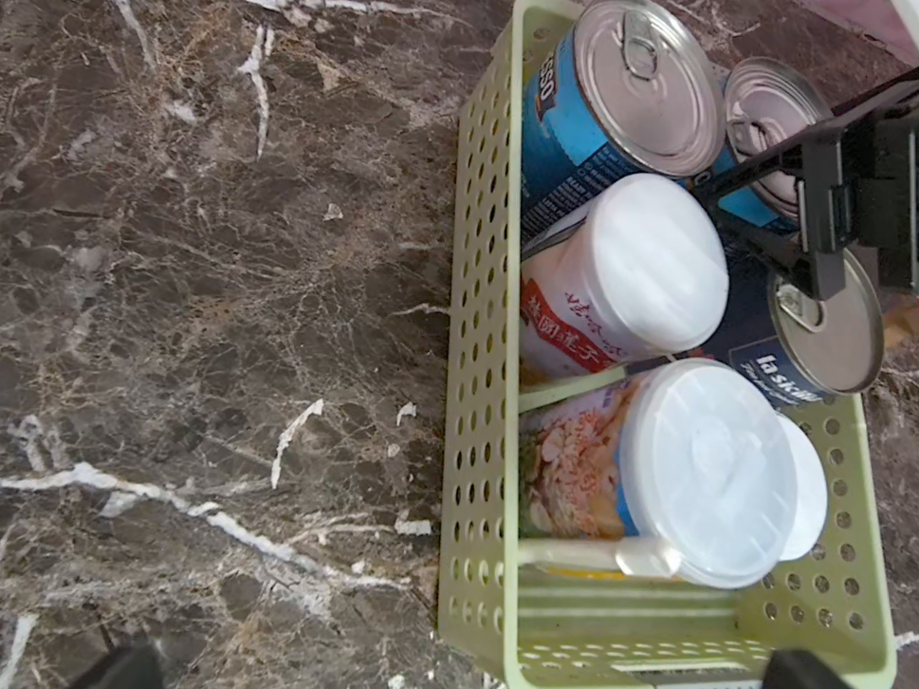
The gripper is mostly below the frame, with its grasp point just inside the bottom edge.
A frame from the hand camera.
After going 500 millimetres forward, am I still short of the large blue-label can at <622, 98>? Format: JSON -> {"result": false}
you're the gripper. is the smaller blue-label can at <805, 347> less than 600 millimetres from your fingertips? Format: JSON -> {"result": true}
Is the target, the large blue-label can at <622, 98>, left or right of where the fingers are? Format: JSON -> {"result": "right"}
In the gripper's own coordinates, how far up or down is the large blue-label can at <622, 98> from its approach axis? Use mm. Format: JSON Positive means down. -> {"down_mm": -45}
